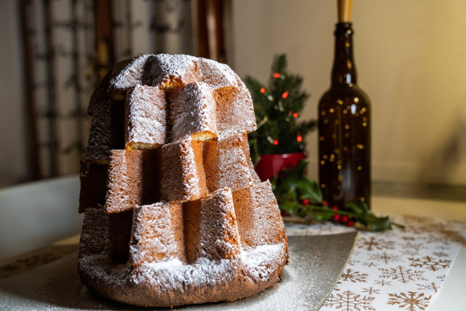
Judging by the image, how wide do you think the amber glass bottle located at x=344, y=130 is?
0.074 m
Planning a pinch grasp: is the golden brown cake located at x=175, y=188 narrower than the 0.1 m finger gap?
nope
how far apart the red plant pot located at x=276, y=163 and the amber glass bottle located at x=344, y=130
0.111 m
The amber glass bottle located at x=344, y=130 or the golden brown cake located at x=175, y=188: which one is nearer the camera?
the golden brown cake
